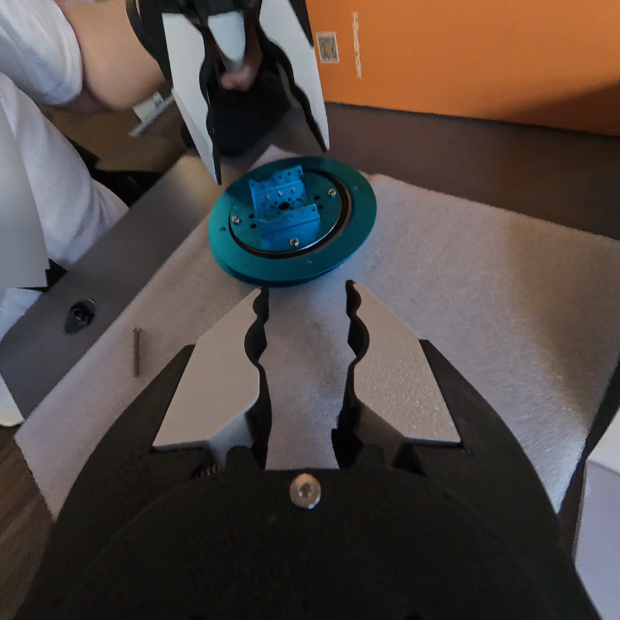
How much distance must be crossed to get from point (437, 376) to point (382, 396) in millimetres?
20

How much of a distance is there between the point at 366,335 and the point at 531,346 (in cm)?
10.0

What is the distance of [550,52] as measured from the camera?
6.13 inches

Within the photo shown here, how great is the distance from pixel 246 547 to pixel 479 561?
1.49 inches

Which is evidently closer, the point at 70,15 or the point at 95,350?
the point at 95,350

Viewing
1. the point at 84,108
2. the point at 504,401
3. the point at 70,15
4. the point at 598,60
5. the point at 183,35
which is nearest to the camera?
the point at 504,401

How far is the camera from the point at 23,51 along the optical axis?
261mm

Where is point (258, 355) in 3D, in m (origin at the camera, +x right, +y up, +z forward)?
(-0.021, -0.019, 0.108)

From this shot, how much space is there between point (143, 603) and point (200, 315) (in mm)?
168

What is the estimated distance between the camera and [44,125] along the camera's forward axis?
26.5 cm

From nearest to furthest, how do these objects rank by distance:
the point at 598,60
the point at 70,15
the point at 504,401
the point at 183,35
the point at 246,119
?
the point at 504,401
the point at 598,60
the point at 183,35
the point at 246,119
the point at 70,15

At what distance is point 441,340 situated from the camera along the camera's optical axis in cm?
14.5

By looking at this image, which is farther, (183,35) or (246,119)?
(246,119)

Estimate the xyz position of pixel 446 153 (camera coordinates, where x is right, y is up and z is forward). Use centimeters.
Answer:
(10.5, 12.1, 20.1)

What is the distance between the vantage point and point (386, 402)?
0.235 ft

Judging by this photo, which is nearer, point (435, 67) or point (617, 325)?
point (617, 325)

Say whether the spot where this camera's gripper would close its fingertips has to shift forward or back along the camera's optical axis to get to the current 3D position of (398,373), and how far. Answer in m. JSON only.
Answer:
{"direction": "back", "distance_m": 0.073}

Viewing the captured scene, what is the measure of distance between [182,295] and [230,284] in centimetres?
4.0

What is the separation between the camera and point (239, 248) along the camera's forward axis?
0.575ft

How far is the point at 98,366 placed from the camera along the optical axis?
0.638 ft

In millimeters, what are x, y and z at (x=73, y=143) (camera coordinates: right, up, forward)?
(-510, 358, 560)

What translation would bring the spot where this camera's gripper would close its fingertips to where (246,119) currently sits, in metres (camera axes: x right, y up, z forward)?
(-0.062, 0.177, 0.107)

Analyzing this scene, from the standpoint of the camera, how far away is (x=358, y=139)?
0.232 metres

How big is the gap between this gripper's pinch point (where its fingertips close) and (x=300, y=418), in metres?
0.074

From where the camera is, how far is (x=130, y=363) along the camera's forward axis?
0.189 m

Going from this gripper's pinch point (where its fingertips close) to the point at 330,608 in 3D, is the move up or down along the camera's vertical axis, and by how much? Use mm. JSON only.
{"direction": "down", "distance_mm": 56}

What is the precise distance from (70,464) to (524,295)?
29.4 centimetres
